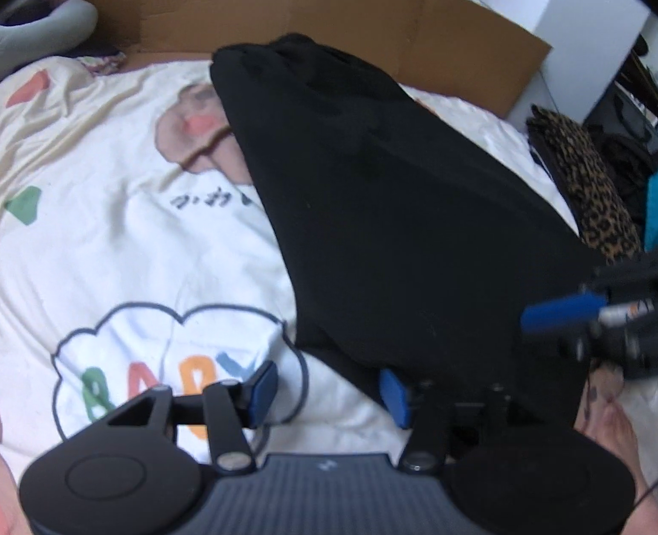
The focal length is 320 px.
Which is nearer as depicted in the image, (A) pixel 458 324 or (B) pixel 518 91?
(A) pixel 458 324

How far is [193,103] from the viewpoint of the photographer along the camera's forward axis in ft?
0.858

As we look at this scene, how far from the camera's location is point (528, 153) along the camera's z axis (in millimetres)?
402

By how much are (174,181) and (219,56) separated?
0.192 metres

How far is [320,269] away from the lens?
0.188m

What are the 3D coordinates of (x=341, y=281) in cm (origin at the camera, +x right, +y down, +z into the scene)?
(0.8, 0.8, 18.5)

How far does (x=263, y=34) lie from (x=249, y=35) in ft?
0.079

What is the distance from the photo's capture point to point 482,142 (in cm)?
36.7

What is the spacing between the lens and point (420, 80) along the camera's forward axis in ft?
1.575

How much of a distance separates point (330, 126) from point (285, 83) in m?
0.077

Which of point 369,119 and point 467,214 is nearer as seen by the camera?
point 467,214

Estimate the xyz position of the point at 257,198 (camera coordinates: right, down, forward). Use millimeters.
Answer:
(-50, -49, 214)

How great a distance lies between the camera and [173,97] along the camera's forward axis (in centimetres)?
26.3

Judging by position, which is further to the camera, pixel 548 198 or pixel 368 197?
pixel 548 198

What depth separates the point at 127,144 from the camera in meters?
0.213

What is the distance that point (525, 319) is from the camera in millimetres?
194

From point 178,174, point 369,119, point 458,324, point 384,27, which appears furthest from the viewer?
point 384,27

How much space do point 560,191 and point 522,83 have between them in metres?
0.258

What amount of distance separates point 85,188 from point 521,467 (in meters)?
0.282

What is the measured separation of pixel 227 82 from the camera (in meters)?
0.251

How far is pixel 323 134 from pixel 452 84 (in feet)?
1.340

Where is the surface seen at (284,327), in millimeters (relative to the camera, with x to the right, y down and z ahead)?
(-25, 32, 169)

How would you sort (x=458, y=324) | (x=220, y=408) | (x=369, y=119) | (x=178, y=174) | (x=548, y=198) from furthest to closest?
(x=548, y=198), (x=369, y=119), (x=178, y=174), (x=458, y=324), (x=220, y=408)
